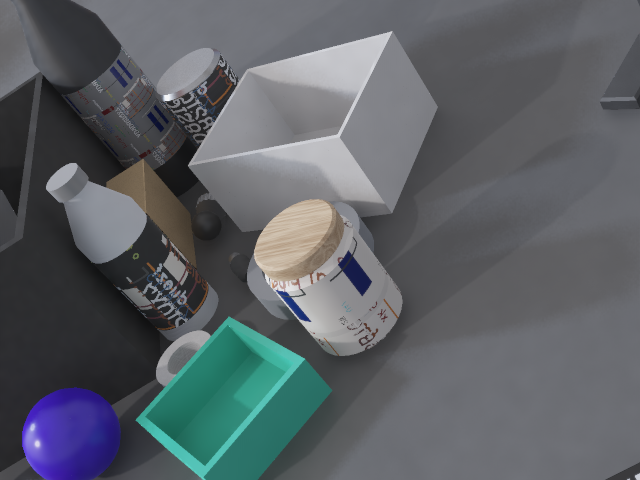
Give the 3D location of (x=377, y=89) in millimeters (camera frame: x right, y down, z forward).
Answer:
(46, -121, 791)

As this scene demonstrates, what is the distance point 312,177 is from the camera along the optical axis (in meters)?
0.794

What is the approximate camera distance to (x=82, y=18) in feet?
2.977

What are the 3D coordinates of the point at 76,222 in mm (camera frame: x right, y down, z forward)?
(-188, -13, 757)

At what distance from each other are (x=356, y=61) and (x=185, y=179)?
0.240 metres

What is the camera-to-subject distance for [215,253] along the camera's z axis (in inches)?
35.11

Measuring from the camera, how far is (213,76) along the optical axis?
0.905m

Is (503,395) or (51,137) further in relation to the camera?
(51,137)

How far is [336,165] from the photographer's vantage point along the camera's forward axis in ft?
2.532

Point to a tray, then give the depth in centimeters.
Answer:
[229,398], 73.5 centimeters

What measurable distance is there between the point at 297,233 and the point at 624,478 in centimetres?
26.4

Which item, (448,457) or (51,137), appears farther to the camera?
(51,137)

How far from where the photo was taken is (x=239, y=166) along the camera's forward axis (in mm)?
819

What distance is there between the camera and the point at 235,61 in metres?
1.162

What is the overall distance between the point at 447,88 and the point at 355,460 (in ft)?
1.251

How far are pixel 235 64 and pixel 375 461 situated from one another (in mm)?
651

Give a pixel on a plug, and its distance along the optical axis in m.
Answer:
[239, 265], 0.824 m

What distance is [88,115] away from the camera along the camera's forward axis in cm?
94.5

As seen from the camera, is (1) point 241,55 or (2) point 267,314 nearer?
(2) point 267,314
